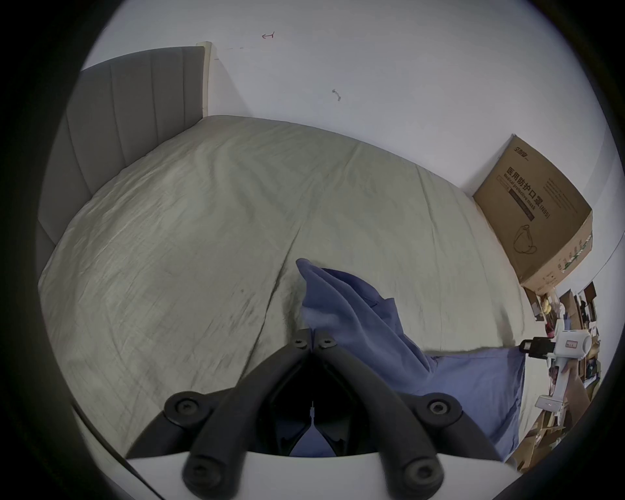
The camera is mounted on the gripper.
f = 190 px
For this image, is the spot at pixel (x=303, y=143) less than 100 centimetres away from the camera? Yes.
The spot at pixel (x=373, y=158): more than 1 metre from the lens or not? No.
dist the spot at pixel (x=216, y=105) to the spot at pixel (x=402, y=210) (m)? Going straight from the spot at pixel (x=216, y=105) to the spot at pixel (x=402, y=210) covers 0.919 metres.
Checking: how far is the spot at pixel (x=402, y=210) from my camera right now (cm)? The range from the camera to the spot at pixel (x=402, y=210) is 41.8 centimetres.
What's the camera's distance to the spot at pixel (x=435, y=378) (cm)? The spot at pixel (x=435, y=378) has a depth from the camera of 17.9 centimetres.
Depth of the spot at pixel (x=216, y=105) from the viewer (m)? Looking through the camera, the spot at pixel (x=216, y=105) is about 0.618 metres away.
